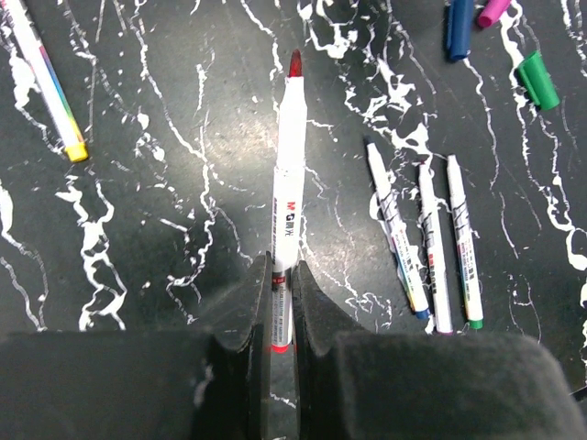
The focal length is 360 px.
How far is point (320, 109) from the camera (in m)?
0.237
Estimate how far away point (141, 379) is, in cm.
3.1
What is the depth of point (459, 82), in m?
0.254
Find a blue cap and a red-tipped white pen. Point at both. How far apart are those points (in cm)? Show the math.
Blue cap: pixel (459, 52), depth ≈ 24.2 cm
Red-tipped white pen: pixel (288, 174), depth ≈ 11.3 cm
Difference in the image plane ≈ 15.4 cm
Depth difference = 24.2 - 11.3 = 12.9 cm
Total distance = sqrt(difference in the image plane^2 + depth difference^2) = sqrt(15.4^2 + 12.9^2) = 20.1 cm
